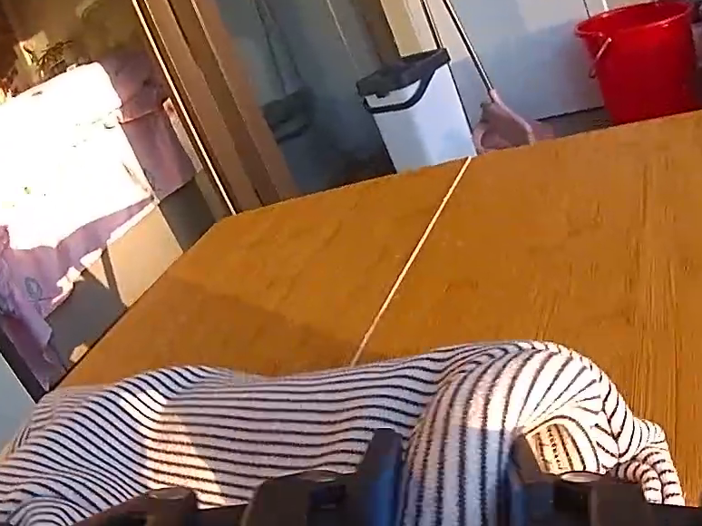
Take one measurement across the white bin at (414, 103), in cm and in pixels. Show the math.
Physical size ≈ 22.7 cm
Edges: (377, 124), (460, 100)
Size in pixels = sqrt((460 - 377)^2 + (124 - 100)^2) = 86 px
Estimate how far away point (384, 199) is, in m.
0.520
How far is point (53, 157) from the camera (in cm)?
150.3
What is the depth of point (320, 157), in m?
1.880
